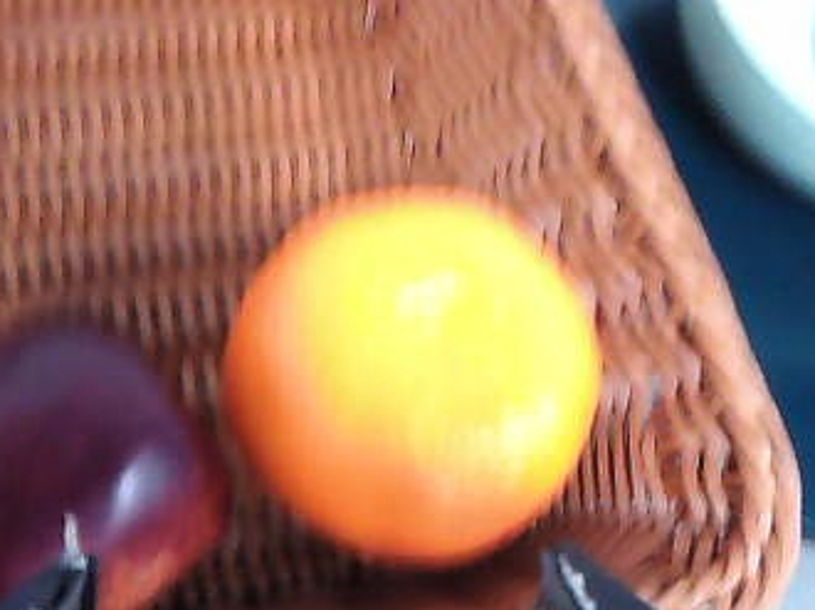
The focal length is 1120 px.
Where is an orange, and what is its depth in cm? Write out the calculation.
Location: (413, 346)
Edges: (282, 243), (544, 505)
Size in the image = √((544 − 282)² + (505 − 243)²) = 371 px
Physical size ≈ 7.4 cm
Distance = focal length × physical size / size in the image = 1120 × 7.4 / 371 = 22.3 cm
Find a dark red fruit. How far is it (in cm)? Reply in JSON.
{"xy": [58, 426], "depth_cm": 19.7}
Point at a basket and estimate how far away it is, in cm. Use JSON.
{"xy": [85, 119], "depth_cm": 29.1}
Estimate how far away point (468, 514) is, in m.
0.212
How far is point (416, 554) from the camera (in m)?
0.219
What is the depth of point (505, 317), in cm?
21.7
